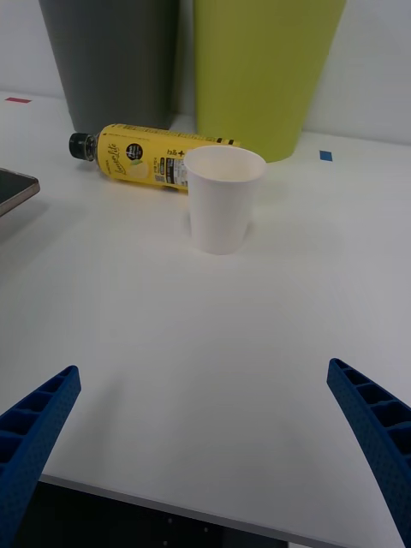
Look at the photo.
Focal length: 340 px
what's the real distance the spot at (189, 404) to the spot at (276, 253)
18 cm or so.
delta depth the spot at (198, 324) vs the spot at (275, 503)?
Around 9 cm, I think.
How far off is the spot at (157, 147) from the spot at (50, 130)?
Somewhere around 26 cm.
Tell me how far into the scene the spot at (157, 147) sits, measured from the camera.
37 cm from the camera.
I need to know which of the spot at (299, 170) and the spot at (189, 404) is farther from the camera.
It's the spot at (299, 170).
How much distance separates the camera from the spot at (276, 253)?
Somewhere near 33 cm.
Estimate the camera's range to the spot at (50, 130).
Approximately 52 cm.
